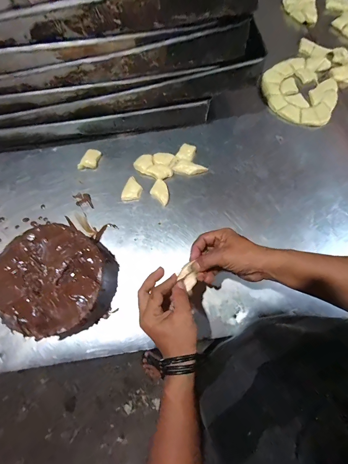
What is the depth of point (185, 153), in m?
0.575
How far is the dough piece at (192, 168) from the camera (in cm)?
56.5
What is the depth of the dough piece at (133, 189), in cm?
54.6
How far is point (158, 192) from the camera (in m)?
0.541
